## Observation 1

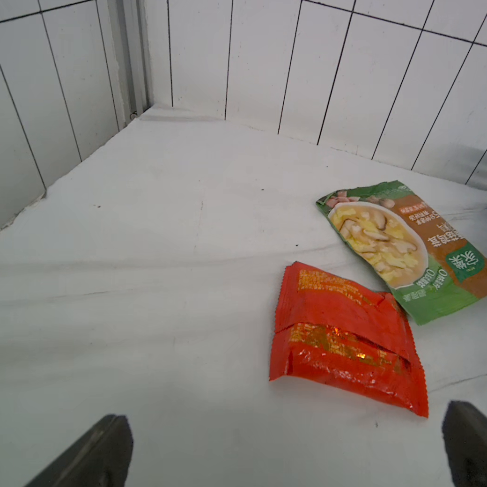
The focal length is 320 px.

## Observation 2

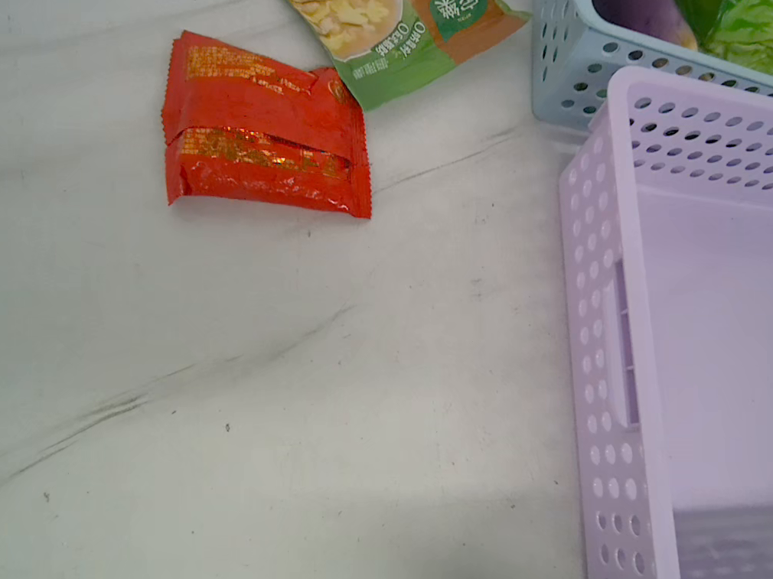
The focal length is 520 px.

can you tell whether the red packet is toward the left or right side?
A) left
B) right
A
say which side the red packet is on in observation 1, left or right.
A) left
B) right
B
